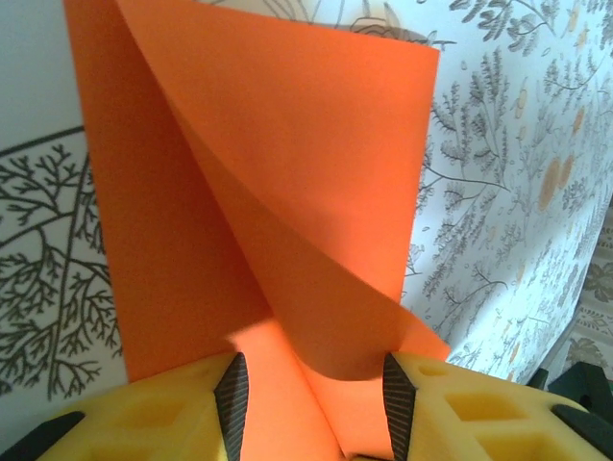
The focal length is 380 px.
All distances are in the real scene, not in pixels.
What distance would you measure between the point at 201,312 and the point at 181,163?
33mm

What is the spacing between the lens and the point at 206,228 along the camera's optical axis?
0.08 m

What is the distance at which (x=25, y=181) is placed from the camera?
0.178ft

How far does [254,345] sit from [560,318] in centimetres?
52.8

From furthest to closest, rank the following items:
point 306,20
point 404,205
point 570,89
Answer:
point 570,89 > point 404,205 > point 306,20

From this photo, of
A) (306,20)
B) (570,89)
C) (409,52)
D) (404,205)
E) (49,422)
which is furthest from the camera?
(570,89)

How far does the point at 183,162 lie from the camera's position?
0.230 ft

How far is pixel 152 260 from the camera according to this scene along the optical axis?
0.233 feet

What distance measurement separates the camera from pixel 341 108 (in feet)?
0.30

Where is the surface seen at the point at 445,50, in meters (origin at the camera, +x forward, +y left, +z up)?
(0.121, -0.045, 0.059)

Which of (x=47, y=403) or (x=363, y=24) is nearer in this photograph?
(x=47, y=403)

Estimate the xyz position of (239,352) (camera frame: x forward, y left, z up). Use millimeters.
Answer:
(87, 16, -29)

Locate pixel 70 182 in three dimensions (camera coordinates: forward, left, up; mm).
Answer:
(58, 37, 8)

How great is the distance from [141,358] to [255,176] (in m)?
0.04

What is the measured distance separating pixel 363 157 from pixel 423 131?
0.03 m

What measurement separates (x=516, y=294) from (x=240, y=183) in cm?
27.1

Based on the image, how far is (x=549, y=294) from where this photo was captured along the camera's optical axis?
37.7 centimetres

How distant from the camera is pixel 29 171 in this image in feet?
0.18

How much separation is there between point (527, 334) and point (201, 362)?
36.9cm

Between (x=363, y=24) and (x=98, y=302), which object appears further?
(x=363, y=24)

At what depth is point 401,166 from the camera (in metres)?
0.12

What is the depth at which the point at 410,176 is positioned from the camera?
0.403ft

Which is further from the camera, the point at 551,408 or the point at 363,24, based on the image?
the point at 363,24
